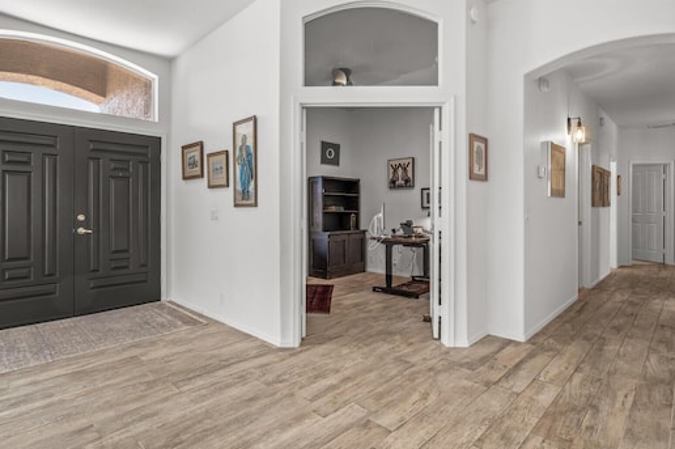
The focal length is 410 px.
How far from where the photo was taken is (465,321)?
354cm

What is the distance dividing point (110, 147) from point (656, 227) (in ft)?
33.3

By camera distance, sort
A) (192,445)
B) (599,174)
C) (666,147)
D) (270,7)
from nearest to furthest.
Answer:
(192,445) → (270,7) → (599,174) → (666,147)

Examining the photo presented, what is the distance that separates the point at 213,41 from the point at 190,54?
1.80 feet

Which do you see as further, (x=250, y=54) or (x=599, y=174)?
(x=599, y=174)

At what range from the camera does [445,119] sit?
3.49 meters

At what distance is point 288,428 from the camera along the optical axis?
88.4 inches

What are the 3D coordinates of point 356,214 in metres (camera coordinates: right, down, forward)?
(0.33, -0.20, 7.56)

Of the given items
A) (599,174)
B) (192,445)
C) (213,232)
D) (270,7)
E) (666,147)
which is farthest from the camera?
(666,147)

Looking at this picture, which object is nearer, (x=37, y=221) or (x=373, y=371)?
(x=373, y=371)

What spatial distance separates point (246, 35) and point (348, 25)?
3.09 ft

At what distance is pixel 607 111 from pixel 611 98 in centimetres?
94

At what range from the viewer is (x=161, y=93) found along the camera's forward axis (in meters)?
4.87

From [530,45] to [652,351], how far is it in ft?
8.87

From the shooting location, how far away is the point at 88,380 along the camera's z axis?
2.76m

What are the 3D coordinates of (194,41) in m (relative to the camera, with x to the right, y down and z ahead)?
(-1.58, -2.01, 4.42)

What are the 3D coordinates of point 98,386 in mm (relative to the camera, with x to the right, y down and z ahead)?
(-1580, 1070, 2679)

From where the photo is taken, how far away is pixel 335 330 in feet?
12.9

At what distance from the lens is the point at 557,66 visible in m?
3.61

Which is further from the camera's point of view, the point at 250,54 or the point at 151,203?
the point at 151,203

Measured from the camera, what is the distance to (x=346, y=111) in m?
7.48

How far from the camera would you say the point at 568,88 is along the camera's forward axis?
16.7 ft

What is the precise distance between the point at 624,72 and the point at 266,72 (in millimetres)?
4490
